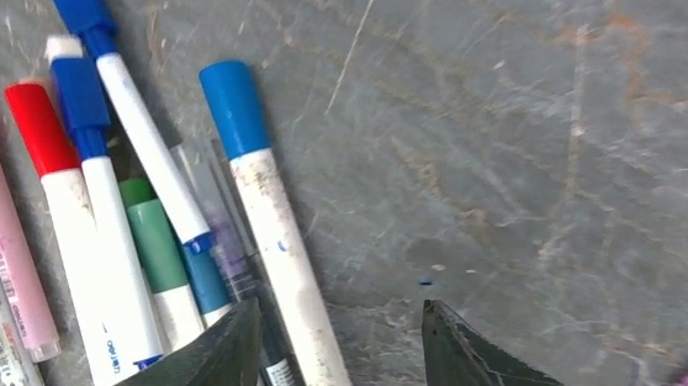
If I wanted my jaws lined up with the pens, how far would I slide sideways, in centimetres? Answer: left: 6.8 centimeters
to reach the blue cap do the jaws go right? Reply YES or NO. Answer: NO
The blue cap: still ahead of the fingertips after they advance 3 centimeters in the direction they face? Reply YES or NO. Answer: YES
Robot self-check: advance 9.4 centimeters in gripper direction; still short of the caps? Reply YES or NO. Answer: NO
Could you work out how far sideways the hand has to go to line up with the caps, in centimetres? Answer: left: 9.7 centimeters
